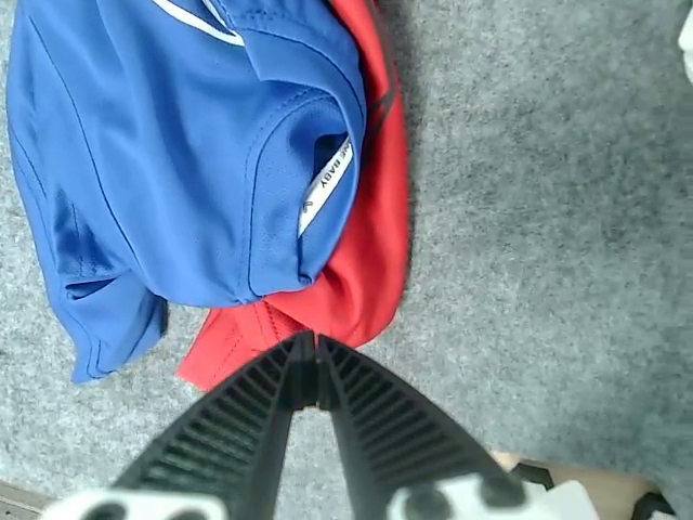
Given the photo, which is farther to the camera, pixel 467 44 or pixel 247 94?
pixel 467 44

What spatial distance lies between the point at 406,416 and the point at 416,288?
0.13 meters

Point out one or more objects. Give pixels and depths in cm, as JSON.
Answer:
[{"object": "blue shirt", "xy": [65, 232], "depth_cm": 23.5}]

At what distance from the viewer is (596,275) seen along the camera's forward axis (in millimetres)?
209

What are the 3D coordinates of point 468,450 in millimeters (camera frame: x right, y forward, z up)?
(22, 85, -33)

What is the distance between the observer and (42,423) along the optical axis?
27.8 cm

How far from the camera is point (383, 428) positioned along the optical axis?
9.3 cm

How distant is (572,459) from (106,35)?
262 mm

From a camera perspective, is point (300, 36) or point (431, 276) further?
point (431, 276)

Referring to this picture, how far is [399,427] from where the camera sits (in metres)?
0.09

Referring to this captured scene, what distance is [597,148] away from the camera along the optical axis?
0.669ft

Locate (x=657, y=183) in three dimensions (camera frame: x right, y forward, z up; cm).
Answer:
(12.8, 20.1, 3.2)

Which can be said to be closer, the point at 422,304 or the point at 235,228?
the point at 235,228

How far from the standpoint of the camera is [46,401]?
10.87 inches

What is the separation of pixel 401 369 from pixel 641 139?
14.2 cm

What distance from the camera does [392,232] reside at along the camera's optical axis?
0.21 metres

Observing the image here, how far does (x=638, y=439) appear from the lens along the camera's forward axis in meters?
0.21

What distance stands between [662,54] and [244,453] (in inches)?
8.47
